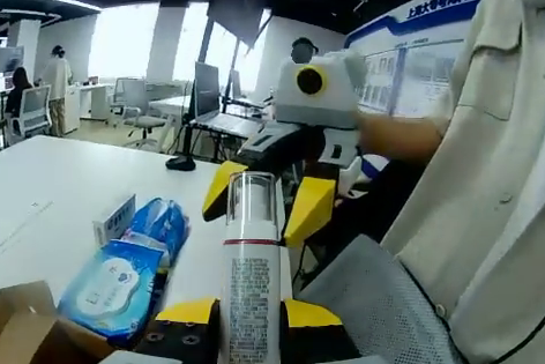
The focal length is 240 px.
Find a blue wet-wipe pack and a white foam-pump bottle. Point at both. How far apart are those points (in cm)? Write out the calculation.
Blue wet-wipe pack: pixel (106, 299), depth ≈ 24.6 cm
White foam-pump bottle: pixel (251, 294), depth ≈ 9.8 cm
Gap across the image ≈ 20.6 cm
Depth gap = 24.6 - 9.8 = 14.8 cm
Total distance = √(gap across the image² + depth gap²) = √(20.6² + 14.8²) = 25.4 cm
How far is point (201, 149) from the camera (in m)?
2.387
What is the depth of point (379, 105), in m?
2.317
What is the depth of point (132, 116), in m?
2.636
